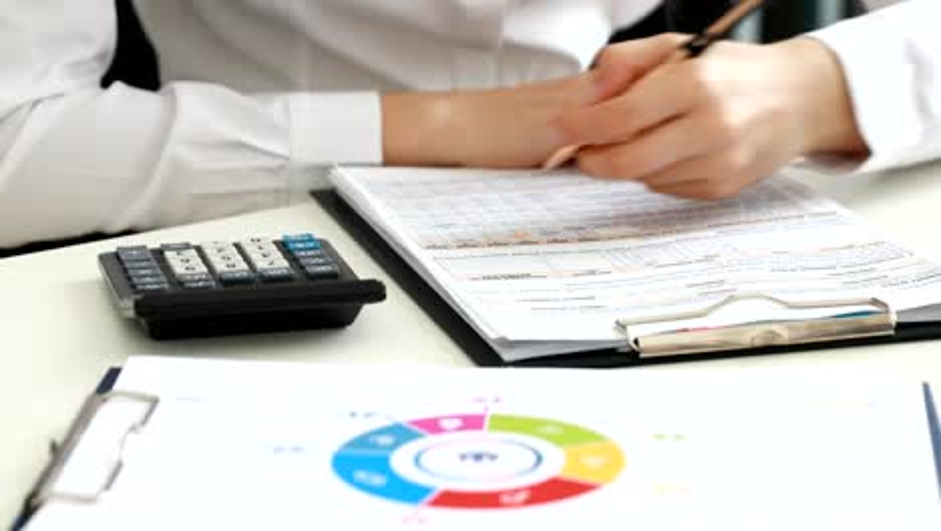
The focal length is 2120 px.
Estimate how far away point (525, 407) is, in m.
0.767
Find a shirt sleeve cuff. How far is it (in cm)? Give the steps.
Pixel: (875, 91)
Endpoints: (857, 19), (895, 165)
Size in pixels = sqrt((895 - 857)^2 + (165 - 19)^2) = 151 px
Real size ≈ 8.3 cm
Depth = focal length * real size / size in pixels = 2120 * 8.3 / 151 = 116.5 cm
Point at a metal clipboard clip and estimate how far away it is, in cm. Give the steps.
Pixel: (759, 330)
Endpoints: (628, 336), (895, 316)
Size in pixels = sqrt((895 - 628)^2 + (336 - 316)^2) = 268 px
Real size ≈ 11.0 cm
Depth = focal length * real size / size in pixels = 2120 * 11.0 / 268 = 87.0 cm
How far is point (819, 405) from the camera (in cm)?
78.2
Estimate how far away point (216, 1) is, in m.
1.361
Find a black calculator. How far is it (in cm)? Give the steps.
Pixel: (236, 286)
Endpoints: (107, 282), (385, 288)
Size in pixels = sqrt((385 - 107)^2 + (288 - 282)^2) = 278 px
Real size ≈ 11.6 cm
Depth = focal length * real size / size in pixels = 2120 * 11.6 / 278 = 88.5 cm
